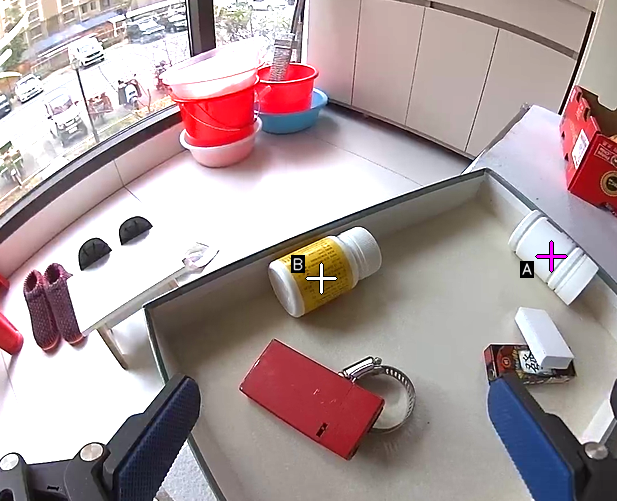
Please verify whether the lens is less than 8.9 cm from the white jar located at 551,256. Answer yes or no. No.
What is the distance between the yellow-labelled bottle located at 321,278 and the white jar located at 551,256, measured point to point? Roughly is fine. Approx. 16 cm.
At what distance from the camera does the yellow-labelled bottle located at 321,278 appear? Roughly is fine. Approx. 19 cm.
